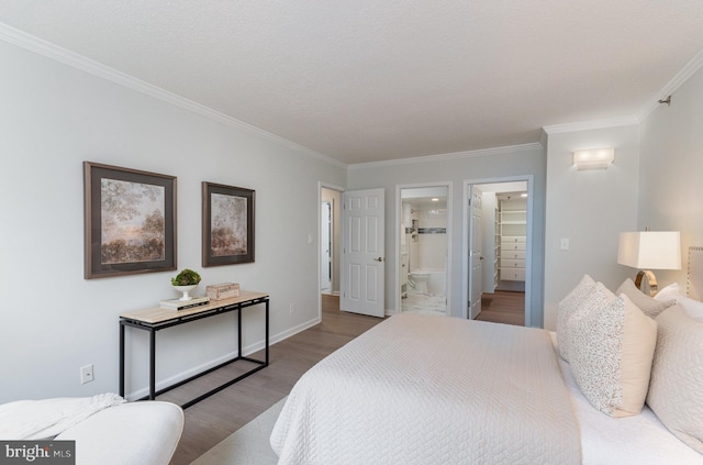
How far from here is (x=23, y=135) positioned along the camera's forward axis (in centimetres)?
191

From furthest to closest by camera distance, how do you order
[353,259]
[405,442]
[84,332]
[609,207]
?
1. [353,259]
2. [609,207]
3. [84,332]
4. [405,442]

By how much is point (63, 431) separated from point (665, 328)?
2.43 m

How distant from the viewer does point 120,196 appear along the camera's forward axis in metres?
2.35

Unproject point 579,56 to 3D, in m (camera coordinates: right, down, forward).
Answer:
(1.49, -1.15, 2.07)

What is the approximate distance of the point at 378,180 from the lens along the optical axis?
5.20 meters

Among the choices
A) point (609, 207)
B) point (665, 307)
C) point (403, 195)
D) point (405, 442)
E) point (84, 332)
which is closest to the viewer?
point (405, 442)

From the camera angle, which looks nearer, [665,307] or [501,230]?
[665,307]

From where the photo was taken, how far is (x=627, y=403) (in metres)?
1.24

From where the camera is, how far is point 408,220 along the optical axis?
752 centimetres

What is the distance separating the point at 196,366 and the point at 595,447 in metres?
2.99

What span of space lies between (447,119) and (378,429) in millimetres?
2845

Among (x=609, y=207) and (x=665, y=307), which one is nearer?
(x=665, y=307)

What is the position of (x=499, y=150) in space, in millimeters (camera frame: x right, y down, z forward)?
(2001, -1116, 4289)

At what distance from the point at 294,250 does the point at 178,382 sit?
194 cm

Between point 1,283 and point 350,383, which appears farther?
point 1,283

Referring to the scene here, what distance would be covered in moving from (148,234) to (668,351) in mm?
3160

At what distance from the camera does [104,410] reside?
1326 millimetres

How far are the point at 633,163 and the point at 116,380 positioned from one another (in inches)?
195

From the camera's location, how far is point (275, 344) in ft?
12.4

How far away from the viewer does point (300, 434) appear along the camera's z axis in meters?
1.51

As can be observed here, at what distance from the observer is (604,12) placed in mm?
1657

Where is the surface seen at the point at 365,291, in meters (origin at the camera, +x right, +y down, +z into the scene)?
(0.22, 0.97, 5.18)
